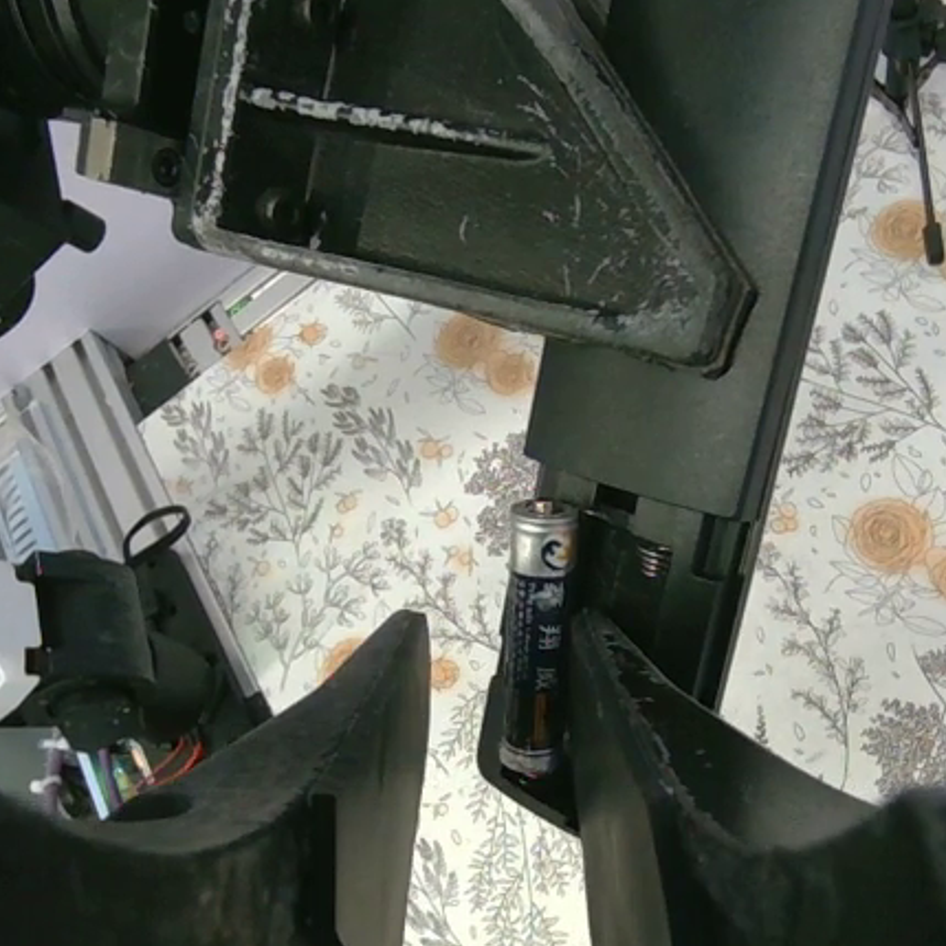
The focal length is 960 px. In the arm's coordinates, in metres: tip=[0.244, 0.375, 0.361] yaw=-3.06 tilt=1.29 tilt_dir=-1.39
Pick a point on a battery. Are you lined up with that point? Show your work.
Battery: at (535, 652)
Spot straight below the gripper: (496, 631)
Error right in the picture ≈ 0.007 m
Error up in the picture ≈ -0.004 m
Picture right, in the arm's axes = (cos(yaw), sin(yaw)) = (cos(-3.06), sin(-3.06)) = (-0.997, -0.082)
Picture up, in the arm's axes = (-sin(yaw), cos(yaw)) = (0.082, -0.997)
Move = error right × picture right + error up × picture up = 0.007 × (-0.997, -0.082) + (-0.004) × (0.082, -0.997) = (-0.007, 0.003) m
Goal = tip + move = (0.244, 0.375) + (-0.007, 0.003) = (0.237, 0.378) m
Length of the move = √((-0.007)² + 0.003²) = 0.008 m
Lined up (within 0.02 m)? 0.008 < 0.02, so yes
